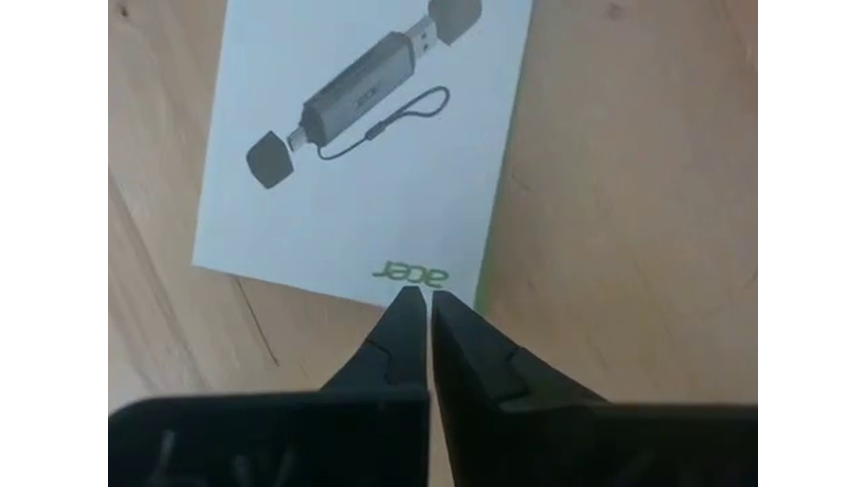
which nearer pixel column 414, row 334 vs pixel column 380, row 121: pixel column 414, row 334
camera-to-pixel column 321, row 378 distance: 14.2 centimeters
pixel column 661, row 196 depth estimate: 12.8 centimeters
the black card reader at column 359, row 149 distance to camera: 11.8 centimeters
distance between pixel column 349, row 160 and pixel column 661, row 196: 8.8 centimeters
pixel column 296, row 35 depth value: 11.8 centimeters
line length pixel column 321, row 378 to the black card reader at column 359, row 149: 7.6 centimeters
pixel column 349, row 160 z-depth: 11.9 centimeters
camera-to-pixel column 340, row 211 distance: 12.1 centimeters
